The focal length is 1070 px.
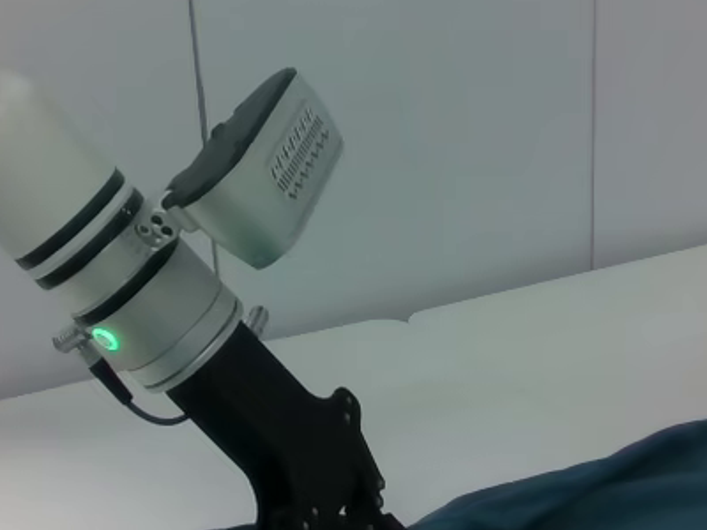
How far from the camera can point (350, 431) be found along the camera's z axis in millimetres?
515

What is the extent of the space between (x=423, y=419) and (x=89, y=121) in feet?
1.090

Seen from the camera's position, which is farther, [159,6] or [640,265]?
[640,265]

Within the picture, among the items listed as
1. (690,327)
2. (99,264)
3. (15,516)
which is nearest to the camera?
(99,264)

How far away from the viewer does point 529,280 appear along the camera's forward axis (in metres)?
1.026

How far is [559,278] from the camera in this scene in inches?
40.81

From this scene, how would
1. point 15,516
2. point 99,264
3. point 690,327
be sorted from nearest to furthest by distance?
point 99,264 → point 15,516 → point 690,327

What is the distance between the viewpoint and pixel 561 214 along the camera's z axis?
1.016m

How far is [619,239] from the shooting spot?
41.72 inches

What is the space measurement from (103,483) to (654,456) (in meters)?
0.352

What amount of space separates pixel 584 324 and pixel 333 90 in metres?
0.291

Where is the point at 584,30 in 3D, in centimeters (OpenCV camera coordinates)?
(20.4, -20.8, 96.0)

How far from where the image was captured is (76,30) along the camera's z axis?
0.773m

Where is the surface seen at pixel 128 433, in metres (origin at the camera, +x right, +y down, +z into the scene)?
(-0.162, 0.121, 0.768)

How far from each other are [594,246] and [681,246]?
0.355ft

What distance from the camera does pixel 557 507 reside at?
625 millimetres

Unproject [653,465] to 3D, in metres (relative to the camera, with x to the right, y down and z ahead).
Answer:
(0.184, 0.124, 0.681)

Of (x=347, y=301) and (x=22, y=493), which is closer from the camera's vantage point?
(x=22, y=493)

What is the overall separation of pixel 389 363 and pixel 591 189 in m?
0.290

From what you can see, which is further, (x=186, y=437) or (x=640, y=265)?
(x=640, y=265)

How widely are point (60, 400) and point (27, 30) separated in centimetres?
28.4

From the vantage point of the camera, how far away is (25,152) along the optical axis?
17.35 inches

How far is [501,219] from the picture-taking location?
0.986m
